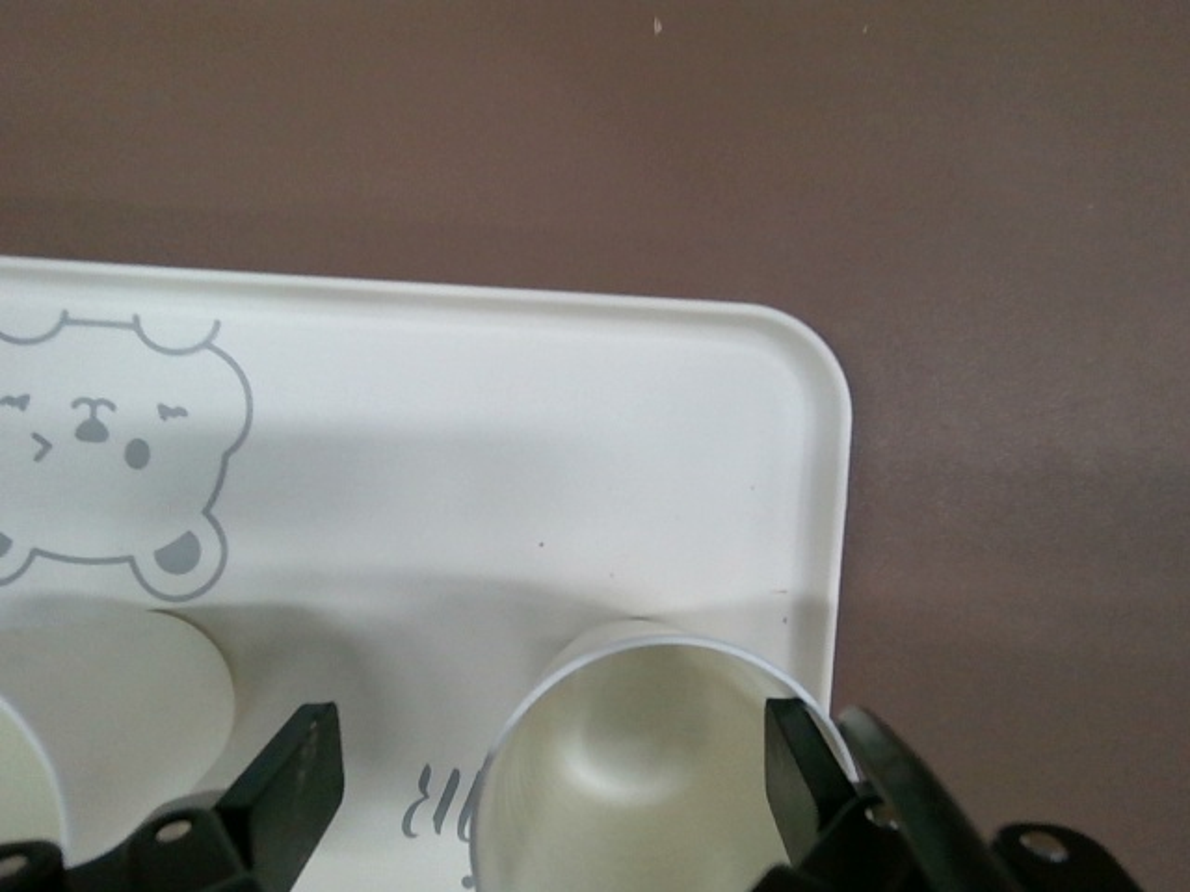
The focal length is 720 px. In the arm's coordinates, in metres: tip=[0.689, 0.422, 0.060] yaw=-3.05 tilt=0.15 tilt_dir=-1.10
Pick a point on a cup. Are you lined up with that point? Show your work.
Cup: pixel (621, 781)
Going straight down, the gripper lands at: (565, 670)
Offset right in the image ≈ 0.014 m
Offset up in the image ≈ -0.040 m
Image right, in the arm's axes = (cos(yaw), sin(yaw)) = (cos(-3.05), sin(-3.05)) = (-0.996, -0.091)
Image up, in the arm's axes = (-sin(yaw), cos(yaw)) = (0.091, -0.996)
Move = offset right × image right + offset up × image up = 0.014 × (-0.996, -0.091) + (-0.040) × (0.091, -0.996) = (-0.018, 0.039) m
New position = tip + move = (0.689, 0.422) + (-0.018, 0.039) = (0.671, 0.461) m
Distance to move = √((-0.018)² + 0.039²) = 0.043 m
Lined up (within 0.02 m)? 0.043 ≥ 0.02, so no
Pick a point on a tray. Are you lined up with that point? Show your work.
Tray: pixel (395, 487)
Going straight down, the gripper lands at: (565, 670)
Offset right in the image ≈ -0.056 m
Offset up in the image ≈ 0.049 m
Image right, in the arm's axes = (cos(yaw), sin(yaw)) = (cos(-3.05), sin(-3.05)) = (-0.996, -0.091)
Image up, in the arm's axes = (-sin(yaw), cos(yaw)) = (0.091, -0.996)
Move = offset right × image right + offset up × image up = -0.056 × (-0.996, -0.091) + 0.049 × (0.091, -0.996) = (0.060, -0.044) m
New position = tip + move = (0.689, 0.422) + (0.060, -0.044) = (0.749, 0.378) m
Distance to move = √(0.060² + (-0.044)²) = 0.074 m
Lined up (within 0.02 m)? 0.074 ≥ 0.02, so no
